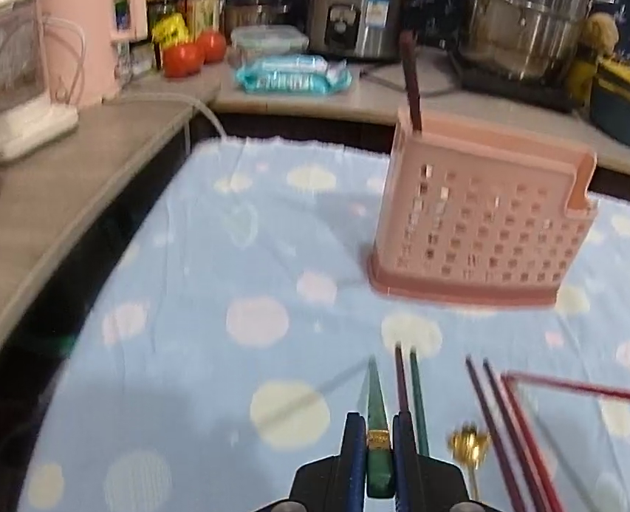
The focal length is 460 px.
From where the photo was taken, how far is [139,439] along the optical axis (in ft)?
0.870

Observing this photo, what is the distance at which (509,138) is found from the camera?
35.7cm

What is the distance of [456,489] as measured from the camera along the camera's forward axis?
3.11 inches

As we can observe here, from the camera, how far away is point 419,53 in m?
1.124

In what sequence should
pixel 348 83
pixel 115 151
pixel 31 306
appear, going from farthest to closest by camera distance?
pixel 348 83, pixel 115 151, pixel 31 306

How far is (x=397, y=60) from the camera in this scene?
39.12 inches

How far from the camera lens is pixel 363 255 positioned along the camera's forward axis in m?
0.427

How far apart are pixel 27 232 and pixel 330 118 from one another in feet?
1.788

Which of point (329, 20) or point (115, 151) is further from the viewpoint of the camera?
point (329, 20)

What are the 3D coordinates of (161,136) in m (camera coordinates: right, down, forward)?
(-0.197, -0.154, 0.542)

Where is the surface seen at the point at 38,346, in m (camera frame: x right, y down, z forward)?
(-0.406, 0.117, 0.562)

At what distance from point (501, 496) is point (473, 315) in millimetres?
166

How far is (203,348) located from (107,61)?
1.838 ft

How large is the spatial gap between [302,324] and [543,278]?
222 mm

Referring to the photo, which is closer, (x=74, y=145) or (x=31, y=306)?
(x=31, y=306)

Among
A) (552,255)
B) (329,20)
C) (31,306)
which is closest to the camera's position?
(31,306)

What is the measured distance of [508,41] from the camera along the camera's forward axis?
0.798 m

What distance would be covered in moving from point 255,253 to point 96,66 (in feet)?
1.555

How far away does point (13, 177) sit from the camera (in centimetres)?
45.8

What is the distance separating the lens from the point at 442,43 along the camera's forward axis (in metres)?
1.175

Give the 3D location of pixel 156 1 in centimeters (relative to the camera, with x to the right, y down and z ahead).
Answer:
(-39.5, -61.4, 92.2)

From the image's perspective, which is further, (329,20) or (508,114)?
(329,20)

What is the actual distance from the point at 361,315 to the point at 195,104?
0.436m
